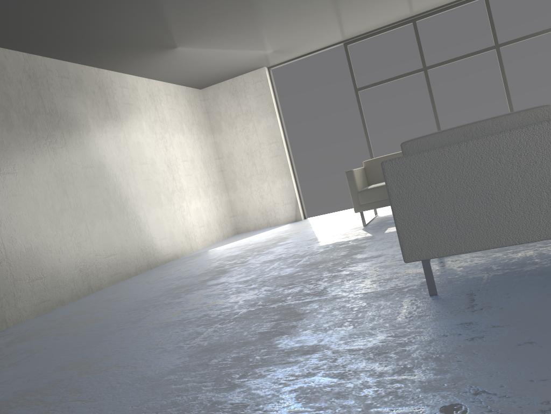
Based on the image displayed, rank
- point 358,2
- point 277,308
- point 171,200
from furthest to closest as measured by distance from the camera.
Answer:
1. point 171,200
2. point 358,2
3. point 277,308

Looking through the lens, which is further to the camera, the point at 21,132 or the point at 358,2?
the point at 358,2

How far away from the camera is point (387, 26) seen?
6.92m

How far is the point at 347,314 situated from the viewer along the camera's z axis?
2.02m

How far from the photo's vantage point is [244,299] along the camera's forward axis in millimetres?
2825

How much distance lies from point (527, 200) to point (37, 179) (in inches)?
167

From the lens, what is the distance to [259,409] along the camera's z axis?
134 cm

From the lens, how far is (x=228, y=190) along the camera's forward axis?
803cm

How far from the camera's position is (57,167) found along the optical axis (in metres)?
4.81

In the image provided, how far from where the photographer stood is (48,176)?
15.4 feet

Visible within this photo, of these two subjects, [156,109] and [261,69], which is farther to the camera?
[261,69]

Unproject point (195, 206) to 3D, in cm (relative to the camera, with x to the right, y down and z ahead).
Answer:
(-119, 0, 705)

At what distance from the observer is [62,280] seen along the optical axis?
4582 mm

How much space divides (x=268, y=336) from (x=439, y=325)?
70 centimetres

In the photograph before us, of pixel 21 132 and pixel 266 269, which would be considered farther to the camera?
pixel 21 132

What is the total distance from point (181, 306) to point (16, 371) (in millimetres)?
968

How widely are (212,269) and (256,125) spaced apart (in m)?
3.74

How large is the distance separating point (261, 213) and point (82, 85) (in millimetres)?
3477

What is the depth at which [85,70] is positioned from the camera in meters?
5.50

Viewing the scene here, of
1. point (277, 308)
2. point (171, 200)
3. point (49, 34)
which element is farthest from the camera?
point (171, 200)

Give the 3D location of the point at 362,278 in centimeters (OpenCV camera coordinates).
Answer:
(48, 39, 260)

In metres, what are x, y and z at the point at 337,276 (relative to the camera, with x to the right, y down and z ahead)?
(0.37, 0.41, 2.83)

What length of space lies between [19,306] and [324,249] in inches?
105
